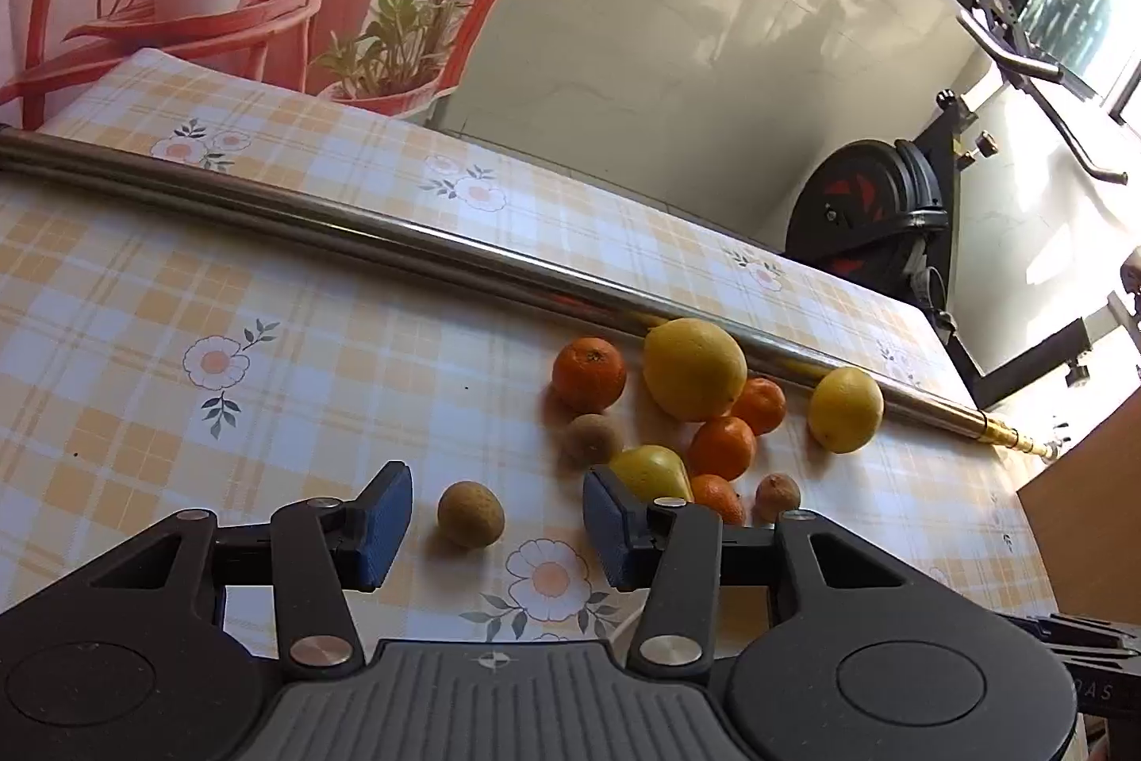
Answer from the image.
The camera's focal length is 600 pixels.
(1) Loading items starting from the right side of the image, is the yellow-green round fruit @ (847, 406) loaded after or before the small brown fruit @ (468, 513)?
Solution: before
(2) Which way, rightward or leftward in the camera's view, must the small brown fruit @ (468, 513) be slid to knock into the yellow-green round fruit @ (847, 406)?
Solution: rightward
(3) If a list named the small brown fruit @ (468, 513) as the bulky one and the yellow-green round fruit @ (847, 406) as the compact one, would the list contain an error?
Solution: yes
